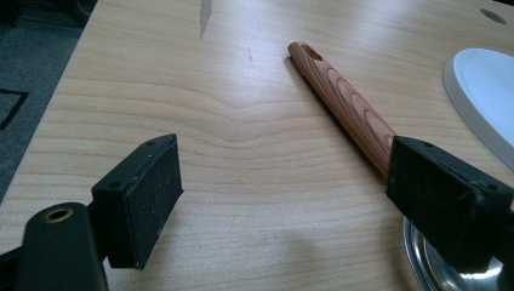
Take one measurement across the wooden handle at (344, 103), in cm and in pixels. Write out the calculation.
Actual size ~ 1.9 cm
Endpoints: (333, 113), (358, 93)
Size in the image = sqrt((358 - 333)**2 + (113 - 93)**2) = 32 px
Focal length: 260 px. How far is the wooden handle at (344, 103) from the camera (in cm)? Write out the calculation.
Depth = focal length * actual size / size in the image = 260 * 1.9 / 32 = 15.4 cm
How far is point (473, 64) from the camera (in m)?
0.256
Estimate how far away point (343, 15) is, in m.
0.272
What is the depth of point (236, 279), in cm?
10.0
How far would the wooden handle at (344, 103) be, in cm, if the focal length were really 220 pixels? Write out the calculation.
Depth = focal length * actual size / size in the image = 220 * 1.9 / 32 = 13.1 cm
